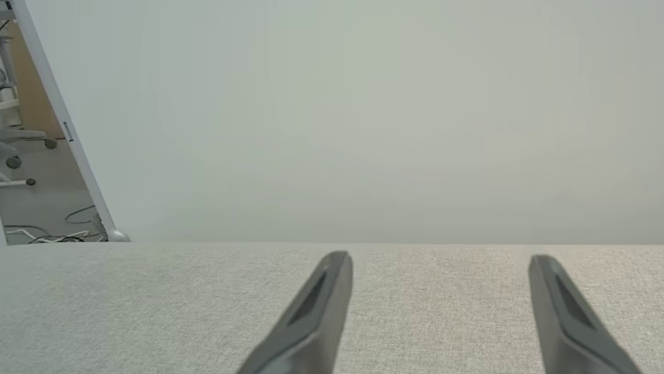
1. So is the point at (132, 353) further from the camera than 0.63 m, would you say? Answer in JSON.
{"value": false}
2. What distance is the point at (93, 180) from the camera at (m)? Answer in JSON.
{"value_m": 0.930}
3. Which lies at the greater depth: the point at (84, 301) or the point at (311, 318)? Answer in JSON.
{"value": "point at (84, 301)"}
